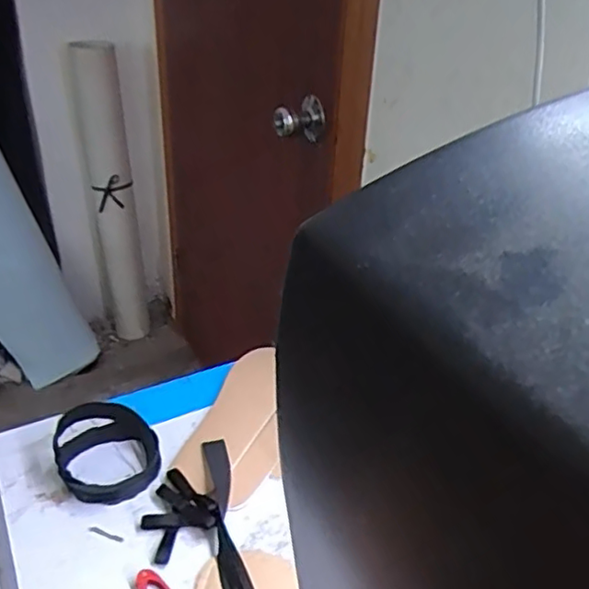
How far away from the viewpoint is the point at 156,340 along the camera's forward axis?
6.135 feet

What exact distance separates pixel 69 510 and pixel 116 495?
4.1 cm

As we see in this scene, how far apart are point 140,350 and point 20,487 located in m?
1.29

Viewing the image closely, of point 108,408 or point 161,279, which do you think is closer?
point 108,408

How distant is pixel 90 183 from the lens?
165.2cm

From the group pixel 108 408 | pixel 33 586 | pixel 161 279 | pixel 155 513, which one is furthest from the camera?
pixel 161 279

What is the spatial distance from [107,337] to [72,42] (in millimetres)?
841

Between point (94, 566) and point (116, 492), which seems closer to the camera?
point (94, 566)

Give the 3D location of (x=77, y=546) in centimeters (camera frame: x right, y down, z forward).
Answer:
(-18.0, 20.9, 51.9)

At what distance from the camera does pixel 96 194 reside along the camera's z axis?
164.7 centimetres

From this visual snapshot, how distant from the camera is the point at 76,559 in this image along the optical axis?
1.662 feet

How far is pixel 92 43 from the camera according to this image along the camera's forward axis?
149.3cm

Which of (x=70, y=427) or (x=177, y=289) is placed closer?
(x=70, y=427)

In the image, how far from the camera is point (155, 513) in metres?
0.54

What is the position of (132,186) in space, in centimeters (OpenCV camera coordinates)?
(-44.2, -29.5, 168.0)

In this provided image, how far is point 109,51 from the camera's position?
1589mm

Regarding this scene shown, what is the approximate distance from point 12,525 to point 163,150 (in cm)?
130.1

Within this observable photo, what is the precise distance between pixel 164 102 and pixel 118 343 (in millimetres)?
718

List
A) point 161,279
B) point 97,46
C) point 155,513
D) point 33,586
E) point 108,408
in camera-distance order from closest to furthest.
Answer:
point 33,586
point 155,513
point 108,408
point 97,46
point 161,279

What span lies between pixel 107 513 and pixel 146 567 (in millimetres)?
69

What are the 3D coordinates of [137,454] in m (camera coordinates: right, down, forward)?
(-0.154, 0.156, 0.608)

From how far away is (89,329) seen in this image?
81.88 inches

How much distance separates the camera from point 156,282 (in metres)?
1.94
